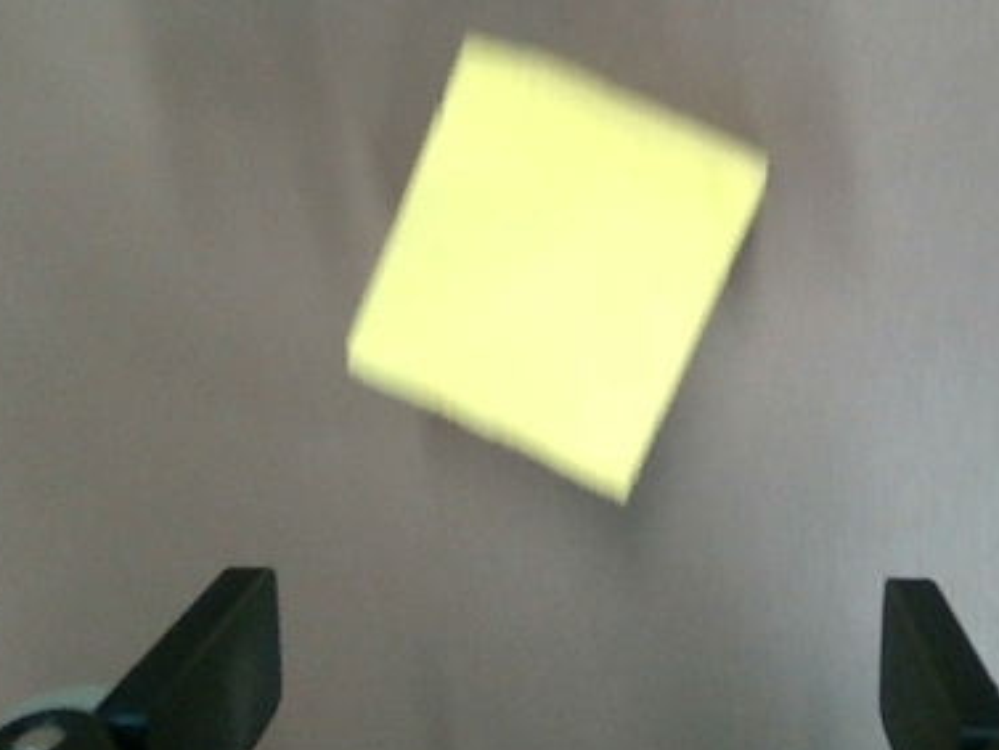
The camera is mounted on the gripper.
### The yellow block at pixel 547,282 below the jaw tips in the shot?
no

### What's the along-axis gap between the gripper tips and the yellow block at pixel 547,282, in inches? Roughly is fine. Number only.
1

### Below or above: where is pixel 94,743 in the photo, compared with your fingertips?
below

